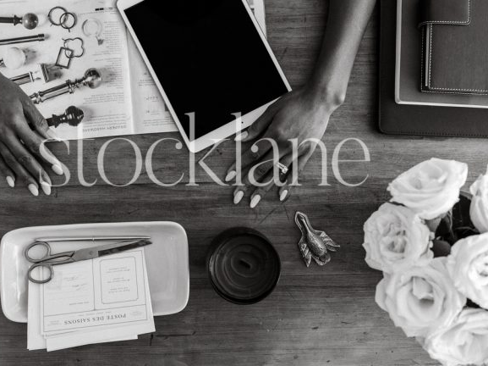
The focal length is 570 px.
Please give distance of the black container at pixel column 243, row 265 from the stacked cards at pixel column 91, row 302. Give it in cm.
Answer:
22.0
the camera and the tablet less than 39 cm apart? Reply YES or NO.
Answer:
NO
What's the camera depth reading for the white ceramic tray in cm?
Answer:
82.8
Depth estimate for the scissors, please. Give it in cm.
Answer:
81.0
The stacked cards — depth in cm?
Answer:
80.2
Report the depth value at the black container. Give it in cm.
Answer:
78.6
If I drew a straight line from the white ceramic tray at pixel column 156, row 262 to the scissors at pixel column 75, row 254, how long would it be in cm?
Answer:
11.6
